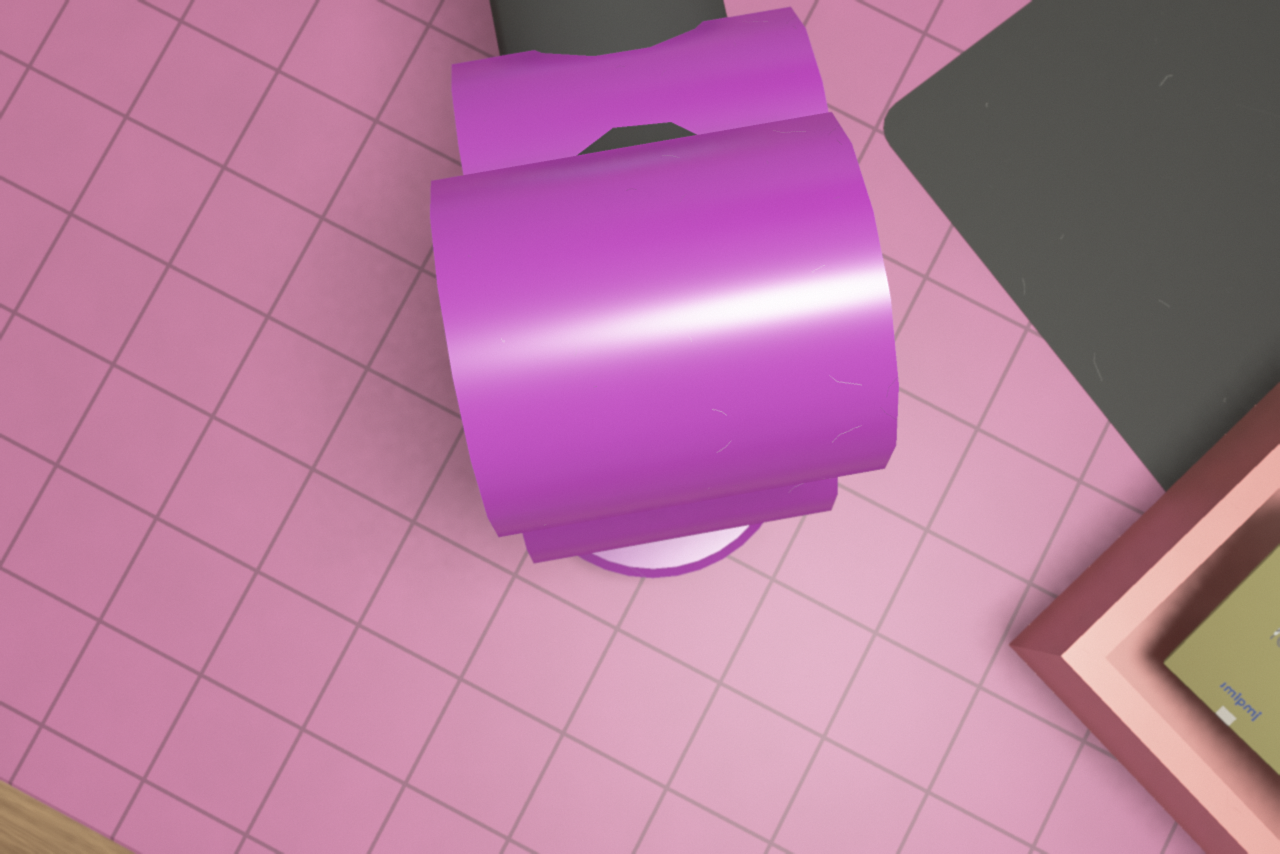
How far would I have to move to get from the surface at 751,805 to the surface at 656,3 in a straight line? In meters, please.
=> 0.352 meters.
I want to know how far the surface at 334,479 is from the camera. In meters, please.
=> 0.605 meters.
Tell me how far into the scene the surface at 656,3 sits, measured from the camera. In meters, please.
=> 0.376 meters.
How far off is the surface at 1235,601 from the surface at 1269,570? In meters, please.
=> 0.018 meters.
